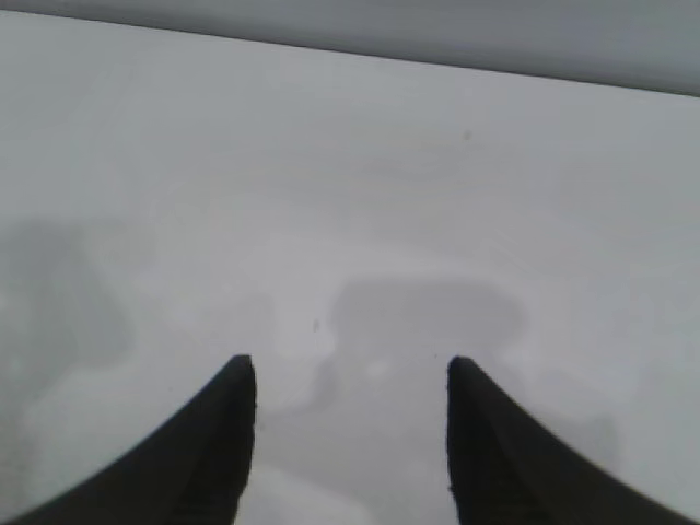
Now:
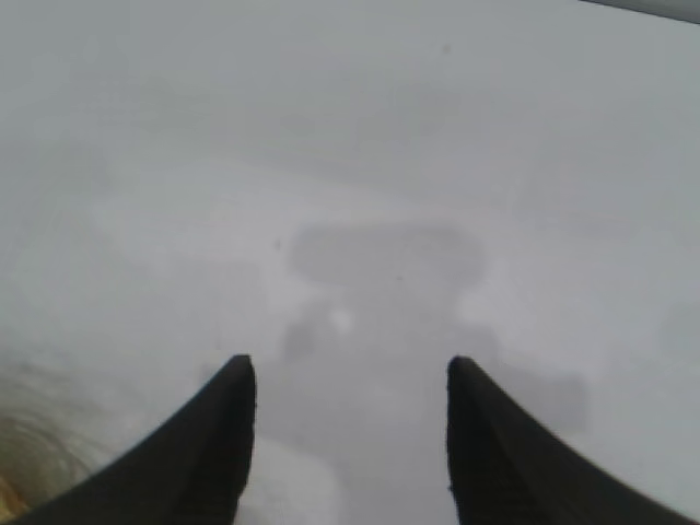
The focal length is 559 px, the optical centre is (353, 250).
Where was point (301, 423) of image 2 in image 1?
[351, 509]
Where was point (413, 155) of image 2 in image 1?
[449, 236]
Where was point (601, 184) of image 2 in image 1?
[638, 257]
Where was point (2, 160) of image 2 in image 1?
[68, 256]
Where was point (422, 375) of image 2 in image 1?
hidden
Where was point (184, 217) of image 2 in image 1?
[233, 303]
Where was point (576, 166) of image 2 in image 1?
[612, 240]
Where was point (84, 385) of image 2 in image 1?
hidden
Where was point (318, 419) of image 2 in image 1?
[368, 504]
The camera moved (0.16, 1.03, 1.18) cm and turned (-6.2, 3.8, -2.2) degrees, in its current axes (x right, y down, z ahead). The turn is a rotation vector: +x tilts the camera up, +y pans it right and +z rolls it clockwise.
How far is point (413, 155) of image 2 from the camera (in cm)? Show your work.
Match in image 1: (449, 236)
Lens distortion: small
Corrected for the turn = (449, 236) rotated by (6.2, -3.8, 2.2) degrees = (413, 178)
Shift in y = 178 − 155 = 23 px
Pixels from centre = 178 − 250 = -72 px
Depth = (focal length × move down − pixels from centre × move ahead) ÷ shift = (559 × 1.03 − (-72) × 1.18) ÷ 23 = (575.77 − (-84.96)) ÷ 23 = 660.73 ÷ 23 = 28.7 cm
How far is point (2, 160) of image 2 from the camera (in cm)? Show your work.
Match in image 1: (68, 256)
Lens distortion: small
Corrected for the turn = (68, 256) rotated by (6.2, -3.8, 2.2) degrees = (19, 182)
Shift in y = 182 − 160 = 22 px
Pixels from centre = 182 − 250 = -68 px
Depth = (focal length × move down − pixels from centre × move ahead) ÷ shift = (559 × 1.03 − (-68) × 1.18) ÷ 22 = (575.77 − (-80.24)) ÷ 22 = 656.01 ÷ 22 = 29.8 cm
